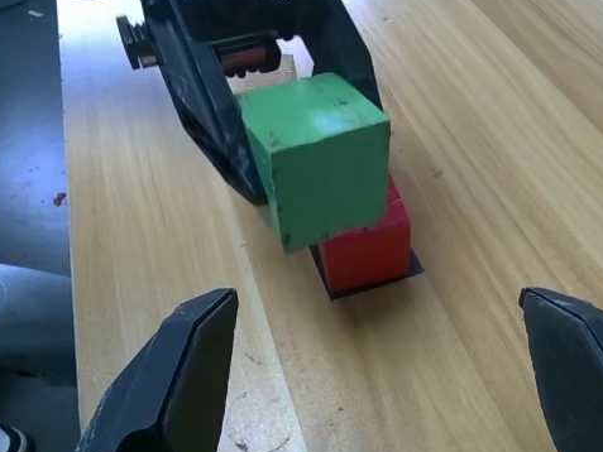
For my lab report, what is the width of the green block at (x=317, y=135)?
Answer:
Looks like 4.2cm.
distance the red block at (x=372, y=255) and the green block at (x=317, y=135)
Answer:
That's roughly 8.7cm.
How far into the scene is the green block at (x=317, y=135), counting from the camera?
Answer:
The depth is 15.0cm.
